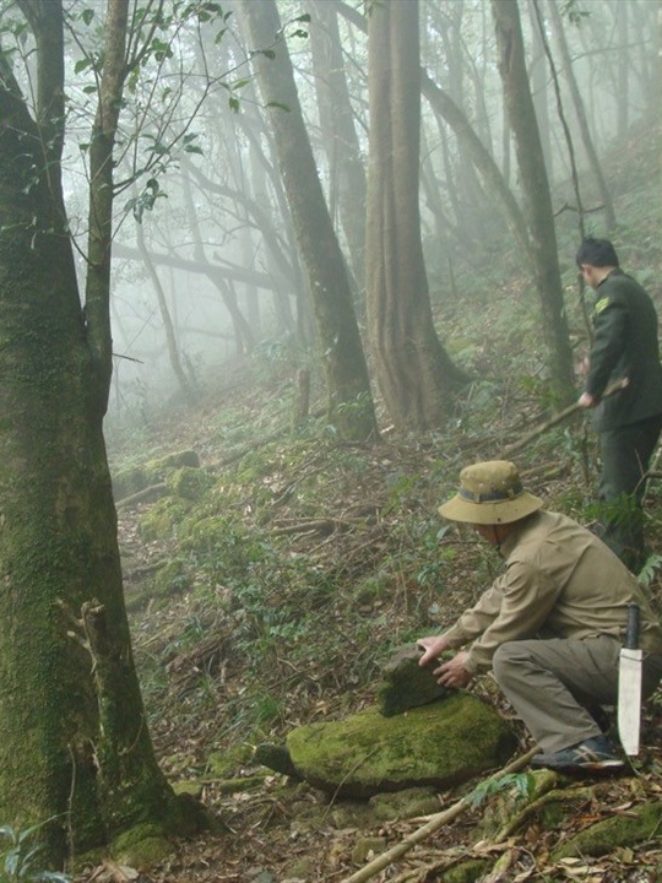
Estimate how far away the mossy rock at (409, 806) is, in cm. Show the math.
Edge pixels: (371, 810), (440, 797)
Real size ~ 32.8 cm
Apparent size = sqrt((440 - 371)**2 + (810 - 797)**2) = 70 px
Focal length ~ 920 px
Depth = focal length * real size / apparent size = 920 * 32.8 / 70 = 431.1 cm
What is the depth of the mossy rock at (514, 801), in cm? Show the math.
Edge pixels: (484, 835), (558, 775)
Real size ~ 38.5 cm
Apparent size = sqrt((558 - 484)**2 + (835 - 775)**2) = 95 px
Depth = focal length * real size / apparent size = 920 * 38.5 / 95 = 372.8 cm
